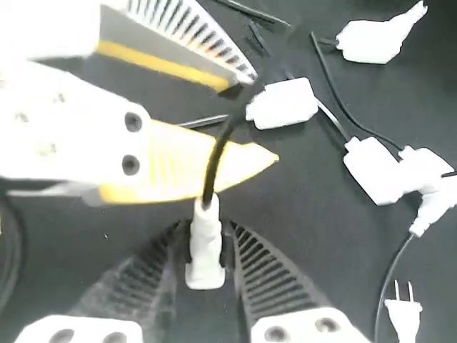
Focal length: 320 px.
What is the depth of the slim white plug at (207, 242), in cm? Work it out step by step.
True span ≈ 1.2 cm
Endpoints: (189, 242), (221, 242)
Apparent span = 221 - 189 = 32 px
Distance from the camera = focal length × true span / apparent span = 320 × 1.2 / 32 = 12.0 cm
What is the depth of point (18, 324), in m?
0.19
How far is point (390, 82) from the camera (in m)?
0.29
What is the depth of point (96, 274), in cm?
20.6
